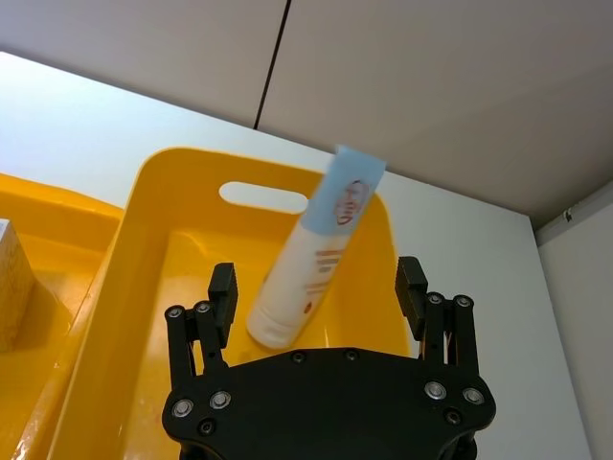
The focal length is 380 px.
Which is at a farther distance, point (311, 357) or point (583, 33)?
point (583, 33)

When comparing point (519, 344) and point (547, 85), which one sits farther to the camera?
point (519, 344)

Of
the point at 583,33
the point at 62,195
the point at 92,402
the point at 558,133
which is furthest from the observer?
the point at 558,133

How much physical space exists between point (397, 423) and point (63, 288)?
30.6 centimetres

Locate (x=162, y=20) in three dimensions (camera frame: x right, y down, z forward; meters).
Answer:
(-0.142, -0.204, 0.364)

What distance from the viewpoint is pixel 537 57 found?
1.098 ft

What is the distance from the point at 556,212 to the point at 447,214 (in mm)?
159

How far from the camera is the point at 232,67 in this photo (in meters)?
0.40

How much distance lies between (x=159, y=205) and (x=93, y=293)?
0.09m

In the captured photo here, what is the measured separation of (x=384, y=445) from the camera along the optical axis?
0.309 ft

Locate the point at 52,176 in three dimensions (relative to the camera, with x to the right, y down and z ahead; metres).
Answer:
(-0.242, -0.049, 0.352)

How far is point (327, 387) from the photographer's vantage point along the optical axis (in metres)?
0.11

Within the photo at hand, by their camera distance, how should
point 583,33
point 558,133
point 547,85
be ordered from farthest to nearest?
point 558,133
point 547,85
point 583,33

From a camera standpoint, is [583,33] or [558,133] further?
[558,133]

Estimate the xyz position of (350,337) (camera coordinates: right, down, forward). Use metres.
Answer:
(0.038, 0.099, 0.344)

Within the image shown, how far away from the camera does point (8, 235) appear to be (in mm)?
231

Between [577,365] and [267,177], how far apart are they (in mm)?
448

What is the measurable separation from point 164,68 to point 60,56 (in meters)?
0.12

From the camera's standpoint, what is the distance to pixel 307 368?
0.12 metres

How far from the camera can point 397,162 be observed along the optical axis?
47.0cm

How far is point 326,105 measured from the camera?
415 millimetres

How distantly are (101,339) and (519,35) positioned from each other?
1.288 ft

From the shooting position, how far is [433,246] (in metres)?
0.48
